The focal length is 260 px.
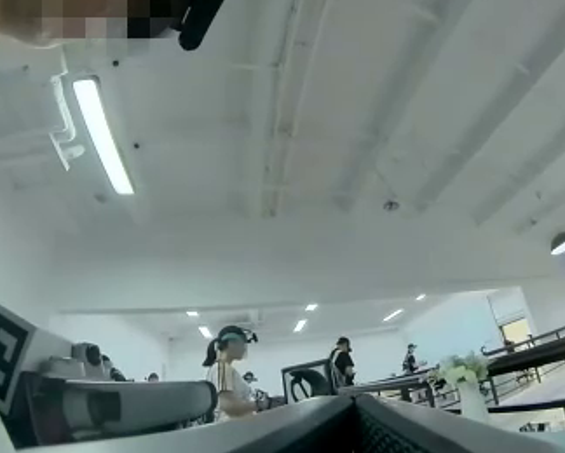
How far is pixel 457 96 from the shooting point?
2.665m

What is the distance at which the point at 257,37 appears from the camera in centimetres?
207.5

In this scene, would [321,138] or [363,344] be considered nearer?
[321,138]

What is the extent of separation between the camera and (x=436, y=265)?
3.995 m

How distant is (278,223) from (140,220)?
1.957 m

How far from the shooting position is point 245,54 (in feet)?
7.416

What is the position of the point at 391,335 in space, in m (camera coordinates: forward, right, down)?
(5.306, 2.423, 2.479)

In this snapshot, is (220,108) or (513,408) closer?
(513,408)

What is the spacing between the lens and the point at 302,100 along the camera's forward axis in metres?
2.481

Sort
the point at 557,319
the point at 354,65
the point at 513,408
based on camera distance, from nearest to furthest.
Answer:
the point at 513,408
the point at 354,65
the point at 557,319

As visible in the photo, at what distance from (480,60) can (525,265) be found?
469.3 cm

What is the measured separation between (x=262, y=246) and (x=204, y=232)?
32.96 inches

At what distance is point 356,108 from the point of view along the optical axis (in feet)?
9.440

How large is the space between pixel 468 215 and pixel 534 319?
8.944ft

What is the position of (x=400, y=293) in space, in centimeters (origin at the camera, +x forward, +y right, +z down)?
(374.9, 182.2, 103.4)

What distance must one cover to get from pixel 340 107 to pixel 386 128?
0.618 m

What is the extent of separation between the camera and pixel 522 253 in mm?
4366

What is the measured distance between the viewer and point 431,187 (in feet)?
13.005

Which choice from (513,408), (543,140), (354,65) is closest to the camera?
(513,408)

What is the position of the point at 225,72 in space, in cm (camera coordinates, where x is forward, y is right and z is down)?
(239.2, -56.1, -140.9)

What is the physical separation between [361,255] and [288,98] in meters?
2.496

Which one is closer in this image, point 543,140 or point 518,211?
point 543,140

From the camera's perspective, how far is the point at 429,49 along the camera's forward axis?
2.153 metres
